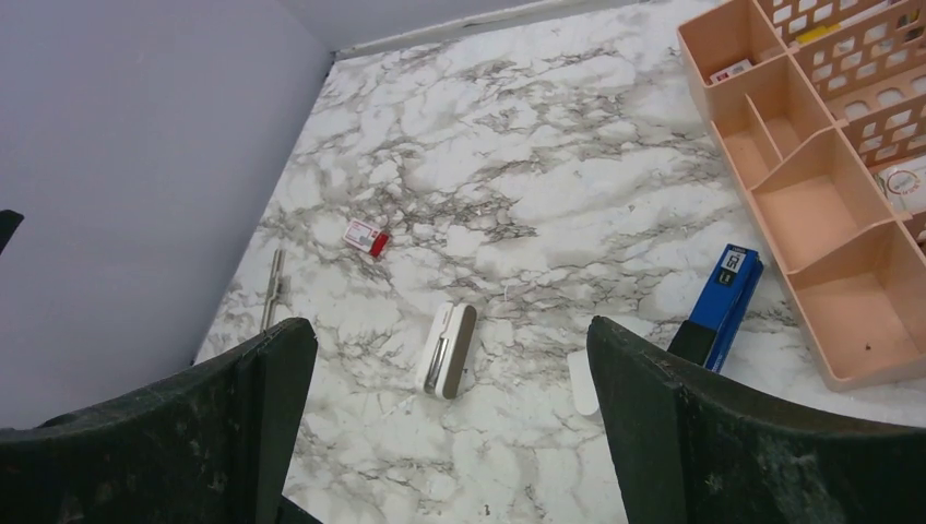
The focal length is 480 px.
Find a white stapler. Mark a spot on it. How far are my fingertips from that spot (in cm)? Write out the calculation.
Where the fingertips would meet: pixel (449, 325), depth ≈ 14.9 cm
White stapler: pixel (448, 341), depth ≈ 50.5 cm
Forward = object depth - fingertip depth = 50.5 - 14.9 = 35.6 cm
Right of the fingertips ≈ -1.3 cm
Down from the fingertips ≈ 6.2 cm
Distance = sqrt(forward^2 + right^2 + down^2) = sqrt(35.6^2 + (-1.3)^2 + 6.2^2) = 36.2 cm
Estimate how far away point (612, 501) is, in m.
0.393
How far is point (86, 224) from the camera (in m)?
0.690
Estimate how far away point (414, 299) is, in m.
0.588
